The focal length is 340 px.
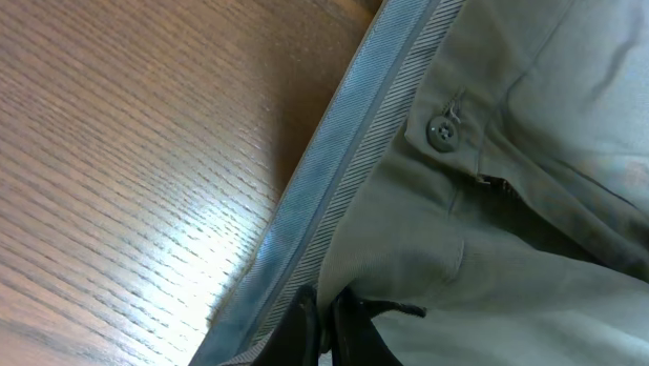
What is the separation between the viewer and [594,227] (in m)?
0.162

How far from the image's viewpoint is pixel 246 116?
146mm

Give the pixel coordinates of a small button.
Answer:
(441, 130)

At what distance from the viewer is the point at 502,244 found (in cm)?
15.4

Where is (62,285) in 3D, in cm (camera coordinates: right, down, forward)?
(-11.6, 4.5, 15.0)

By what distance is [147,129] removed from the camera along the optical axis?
5.64 inches

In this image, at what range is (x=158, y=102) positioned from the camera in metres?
0.142

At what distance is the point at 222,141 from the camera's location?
147 mm

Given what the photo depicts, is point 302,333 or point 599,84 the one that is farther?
point 599,84

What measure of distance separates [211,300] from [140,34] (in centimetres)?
11.8

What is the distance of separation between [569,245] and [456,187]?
0.225 feet

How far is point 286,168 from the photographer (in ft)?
0.496

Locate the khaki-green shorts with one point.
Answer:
(532, 202)

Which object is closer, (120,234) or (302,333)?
(302,333)

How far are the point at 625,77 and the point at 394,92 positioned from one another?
10.4 cm

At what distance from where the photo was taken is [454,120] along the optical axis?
0.144m

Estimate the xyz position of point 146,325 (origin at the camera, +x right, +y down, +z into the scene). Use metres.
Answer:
(-0.082, 0.066, 0.156)

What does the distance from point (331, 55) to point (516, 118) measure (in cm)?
8.4

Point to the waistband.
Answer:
[333, 171]
